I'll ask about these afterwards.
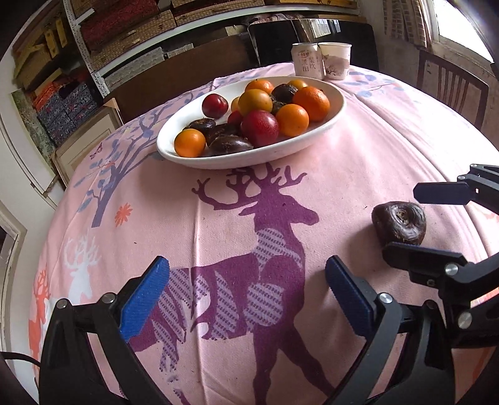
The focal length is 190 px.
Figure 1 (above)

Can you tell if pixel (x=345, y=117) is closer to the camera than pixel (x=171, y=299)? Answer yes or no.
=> No
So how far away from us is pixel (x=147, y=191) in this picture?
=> Looks like 8 inches.
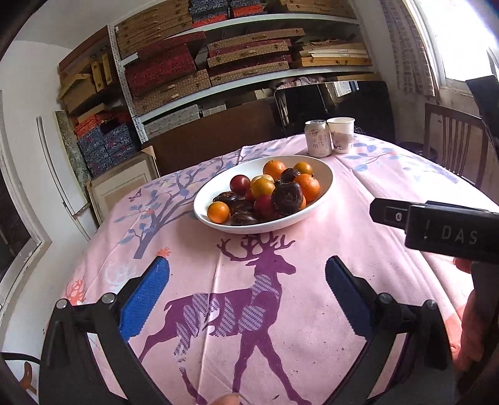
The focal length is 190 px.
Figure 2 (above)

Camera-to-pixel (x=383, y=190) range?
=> The depth is 10 inches.
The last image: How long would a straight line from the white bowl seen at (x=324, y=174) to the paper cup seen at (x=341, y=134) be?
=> It comes to 7 inches.
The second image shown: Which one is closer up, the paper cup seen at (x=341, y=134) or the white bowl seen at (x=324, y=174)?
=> Closer: the white bowl
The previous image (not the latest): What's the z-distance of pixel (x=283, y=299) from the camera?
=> Its depth is about 4 inches.
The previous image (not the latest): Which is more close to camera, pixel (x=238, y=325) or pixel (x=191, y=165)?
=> That would be pixel (x=238, y=325).
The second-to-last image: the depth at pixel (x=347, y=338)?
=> Somewhere near 3 inches.
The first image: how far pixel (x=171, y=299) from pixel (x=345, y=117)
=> Roughly 11 inches.
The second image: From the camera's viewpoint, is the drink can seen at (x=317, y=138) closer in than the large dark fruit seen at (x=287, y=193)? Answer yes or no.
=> No
